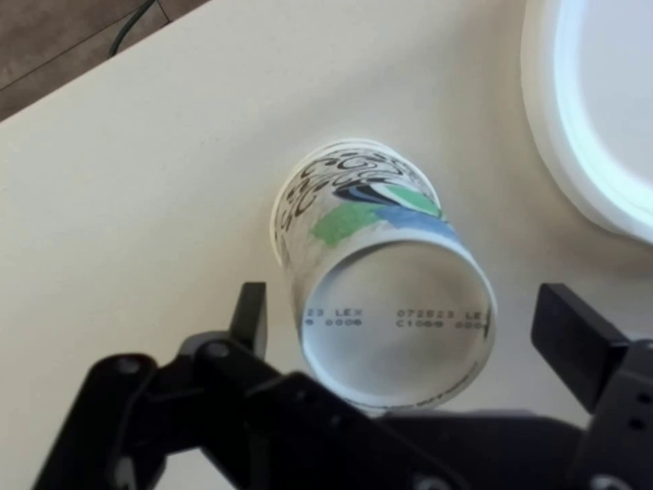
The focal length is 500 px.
Q: depth from camera for the surface at (x=5, y=320)
A: around 28.7 centimetres
Q: From where the camera sits, does the surface at (x=568, y=154) lie nearer than the surface at (x=645, y=456)? (yes/no)
A: no
Q: I'd like to know the distance between the surface at (x=645, y=456) and the surface at (x=146, y=172).
A: around 24.7 centimetres
Q: is the surface at (x=366, y=356) closer than 10 centimetres to the camera
(yes/no)
A: no
Q: Need depth of the surface at (x=236, y=327) from the camera.
A: around 12.6 centimetres
Q: dist the surface at (x=236, y=327) to the surface at (x=366, y=356)?
A: around 5.5 centimetres
Q: Estimate how far from the lens the surface at (x=632, y=62) is.
A: around 25.6 centimetres
